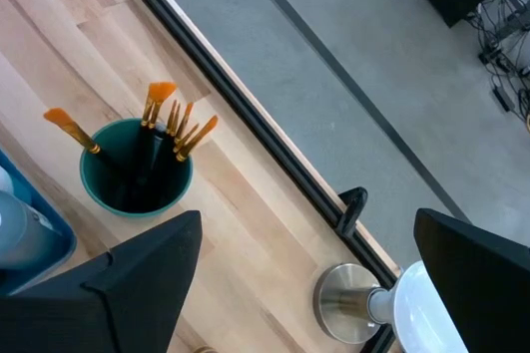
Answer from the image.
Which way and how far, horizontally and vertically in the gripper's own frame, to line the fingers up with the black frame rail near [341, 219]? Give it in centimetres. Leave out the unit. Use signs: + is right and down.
[6.6, 16.9]

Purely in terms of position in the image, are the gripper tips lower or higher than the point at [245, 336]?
higher

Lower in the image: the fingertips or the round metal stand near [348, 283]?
the round metal stand near [348, 283]

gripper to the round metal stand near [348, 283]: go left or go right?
right

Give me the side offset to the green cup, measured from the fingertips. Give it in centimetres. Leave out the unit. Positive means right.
-15.9

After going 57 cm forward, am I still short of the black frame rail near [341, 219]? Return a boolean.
false

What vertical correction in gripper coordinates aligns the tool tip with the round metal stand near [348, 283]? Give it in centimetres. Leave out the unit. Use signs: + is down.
23.6

